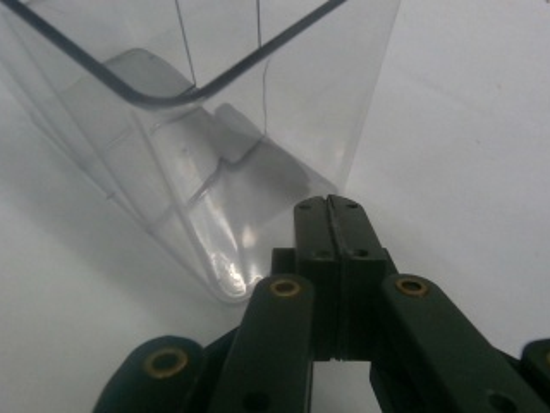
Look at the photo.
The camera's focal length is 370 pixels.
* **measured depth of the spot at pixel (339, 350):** 0.076 m
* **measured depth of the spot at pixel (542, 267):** 0.127 m
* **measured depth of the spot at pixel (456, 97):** 0.169 m
